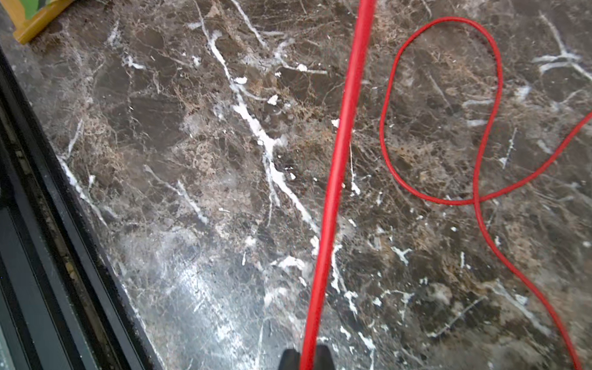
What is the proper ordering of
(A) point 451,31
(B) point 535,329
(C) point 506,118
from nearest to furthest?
1. (B) point 535,329
2. (C) point 506,118
3. (A) point 451,31

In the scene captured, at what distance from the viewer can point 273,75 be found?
0.275 meters

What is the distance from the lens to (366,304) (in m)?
0.203

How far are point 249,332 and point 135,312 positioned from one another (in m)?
0.095

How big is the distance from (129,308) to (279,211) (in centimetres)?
13.9

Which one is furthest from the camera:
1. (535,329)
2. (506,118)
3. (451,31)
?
(451,31)

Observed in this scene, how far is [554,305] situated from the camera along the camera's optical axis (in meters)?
0.183

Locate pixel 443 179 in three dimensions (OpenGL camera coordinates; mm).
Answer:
(113, 4, -220)

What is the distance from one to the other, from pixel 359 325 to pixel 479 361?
0.079 m

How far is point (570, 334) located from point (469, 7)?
253mm

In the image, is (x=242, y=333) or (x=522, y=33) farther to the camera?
(x=522, y=33)

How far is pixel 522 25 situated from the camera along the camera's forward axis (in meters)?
0.247

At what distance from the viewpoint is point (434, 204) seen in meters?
0.215

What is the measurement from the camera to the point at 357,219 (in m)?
0.222

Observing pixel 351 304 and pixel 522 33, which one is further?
pixel 522 33

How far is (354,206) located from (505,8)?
214 millimetres

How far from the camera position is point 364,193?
0.227 m

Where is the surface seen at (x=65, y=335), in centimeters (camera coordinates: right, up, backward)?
(-18.4, -11.3, -23.4)

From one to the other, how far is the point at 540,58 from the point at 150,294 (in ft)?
1.196

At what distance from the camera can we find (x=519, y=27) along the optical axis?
0.247 m

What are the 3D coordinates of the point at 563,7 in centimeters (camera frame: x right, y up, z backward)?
(22.9, 14.1, -24.5)

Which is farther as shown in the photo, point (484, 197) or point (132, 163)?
point (132, 163)

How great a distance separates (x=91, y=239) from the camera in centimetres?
26.4
